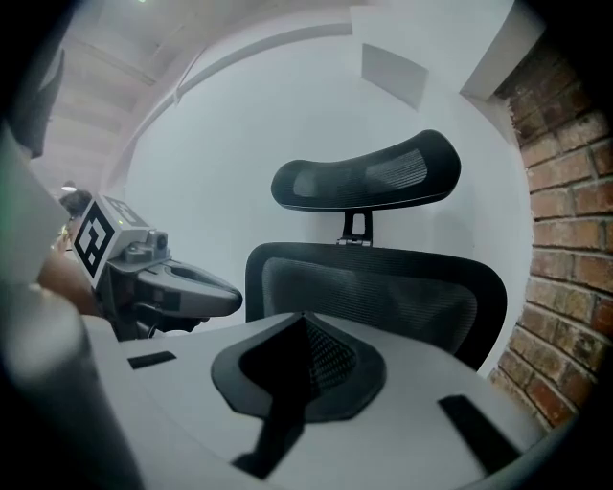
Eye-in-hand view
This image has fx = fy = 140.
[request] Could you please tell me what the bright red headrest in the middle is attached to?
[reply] The headrest is black, not red; it's attached to a chair.
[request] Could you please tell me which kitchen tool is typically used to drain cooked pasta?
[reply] A colander
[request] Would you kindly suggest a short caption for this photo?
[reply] Mesh office chair seen from a gripper camera
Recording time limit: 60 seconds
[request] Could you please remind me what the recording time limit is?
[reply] The recording time limit is 60 seconds.
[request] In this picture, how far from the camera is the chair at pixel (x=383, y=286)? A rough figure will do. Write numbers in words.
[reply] twenty-four centimetres
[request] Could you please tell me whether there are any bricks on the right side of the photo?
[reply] Yes, there are.
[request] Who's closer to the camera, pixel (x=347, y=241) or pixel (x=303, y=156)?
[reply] pixel (x=347, y=241)
